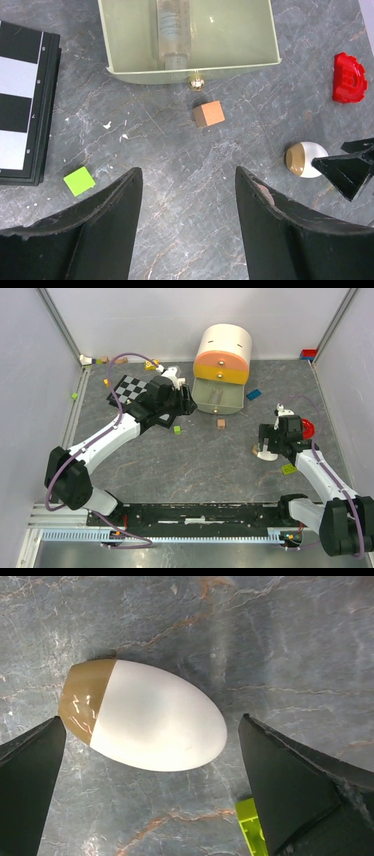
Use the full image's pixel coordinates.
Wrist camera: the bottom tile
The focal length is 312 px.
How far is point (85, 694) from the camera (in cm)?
17.4
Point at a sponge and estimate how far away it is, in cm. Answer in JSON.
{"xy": [146, 713], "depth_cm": 17.2}
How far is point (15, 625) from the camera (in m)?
0.192
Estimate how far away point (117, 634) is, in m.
0.189
